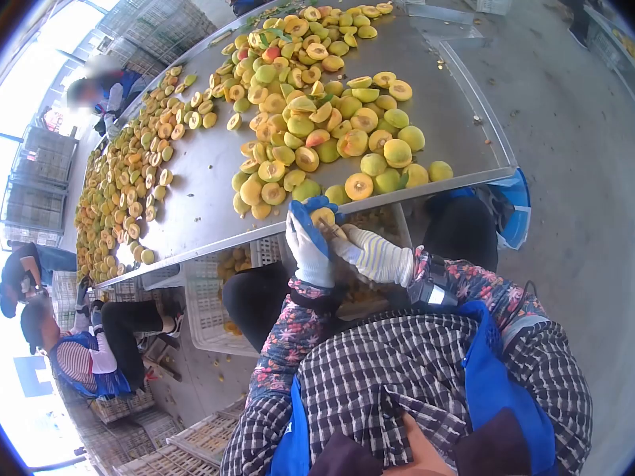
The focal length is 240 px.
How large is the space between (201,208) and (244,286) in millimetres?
327

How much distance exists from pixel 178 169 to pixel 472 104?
929 millimetres

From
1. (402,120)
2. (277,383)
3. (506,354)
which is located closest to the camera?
(506,354)

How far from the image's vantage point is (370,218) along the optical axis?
2.580 feet

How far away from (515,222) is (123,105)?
2233mm

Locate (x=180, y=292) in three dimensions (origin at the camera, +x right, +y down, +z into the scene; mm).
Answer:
(-783, 304, 1202)

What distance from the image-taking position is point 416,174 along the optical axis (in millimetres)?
451

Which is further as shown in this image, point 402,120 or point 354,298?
point 354,298

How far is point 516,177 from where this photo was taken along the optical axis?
491 millimetres

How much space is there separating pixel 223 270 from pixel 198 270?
0.12m

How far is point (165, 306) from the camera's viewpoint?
111.2 centimetres

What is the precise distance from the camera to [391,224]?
2.431 feet

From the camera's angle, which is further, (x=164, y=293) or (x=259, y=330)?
(x=164, y=293)

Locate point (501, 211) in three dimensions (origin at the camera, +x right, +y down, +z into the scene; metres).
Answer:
(0.578, -0.091, 0.605)

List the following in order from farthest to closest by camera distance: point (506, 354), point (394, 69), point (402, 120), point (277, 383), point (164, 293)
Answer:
point (164, 293) → point (394, 69) → point (402, 120) → point (277, 383) → point (506, 354)

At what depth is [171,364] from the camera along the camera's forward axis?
1.19 metres

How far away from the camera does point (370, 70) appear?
56.0cm

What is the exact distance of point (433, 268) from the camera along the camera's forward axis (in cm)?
31.3

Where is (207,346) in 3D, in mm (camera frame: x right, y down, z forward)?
(-414, 400, 775)

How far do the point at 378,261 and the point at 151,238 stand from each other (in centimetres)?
83.7

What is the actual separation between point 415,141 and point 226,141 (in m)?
0.54

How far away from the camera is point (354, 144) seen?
1.558ft

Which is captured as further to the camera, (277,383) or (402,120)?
(402,120)
